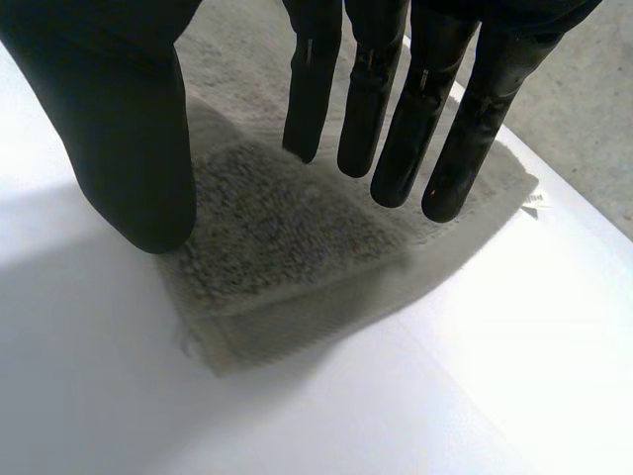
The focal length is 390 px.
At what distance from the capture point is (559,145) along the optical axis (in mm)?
563

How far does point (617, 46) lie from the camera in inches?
19.50

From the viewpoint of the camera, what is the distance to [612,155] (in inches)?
20.96

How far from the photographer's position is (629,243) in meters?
0.531

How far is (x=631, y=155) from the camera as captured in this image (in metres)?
0.521

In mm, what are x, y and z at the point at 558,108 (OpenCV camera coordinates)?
(349, -179, 549)

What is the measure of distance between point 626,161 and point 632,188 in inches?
1.51

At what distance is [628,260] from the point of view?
1.462 ft

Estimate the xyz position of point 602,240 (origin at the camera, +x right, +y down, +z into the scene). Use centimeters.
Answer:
(36.1, 0.8, 48.1)

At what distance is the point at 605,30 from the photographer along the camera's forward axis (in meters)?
0.496

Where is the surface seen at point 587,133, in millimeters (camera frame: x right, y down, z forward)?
(383, -142, 540)

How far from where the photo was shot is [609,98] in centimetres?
51.5

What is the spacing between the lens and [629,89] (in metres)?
0.502

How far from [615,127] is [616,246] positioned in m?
0.177
